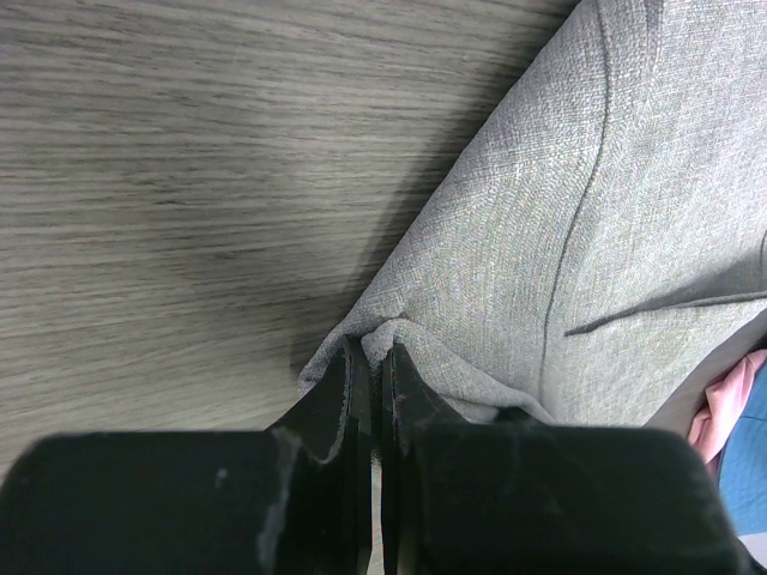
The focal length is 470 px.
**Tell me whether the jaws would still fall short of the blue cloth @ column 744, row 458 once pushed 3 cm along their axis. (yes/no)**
Yes.

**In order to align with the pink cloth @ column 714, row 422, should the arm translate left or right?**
Right.

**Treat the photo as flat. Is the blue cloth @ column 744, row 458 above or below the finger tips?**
Below.

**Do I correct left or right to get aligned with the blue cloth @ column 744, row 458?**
Right.

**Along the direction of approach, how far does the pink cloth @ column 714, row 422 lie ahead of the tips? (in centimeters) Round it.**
6 cm.

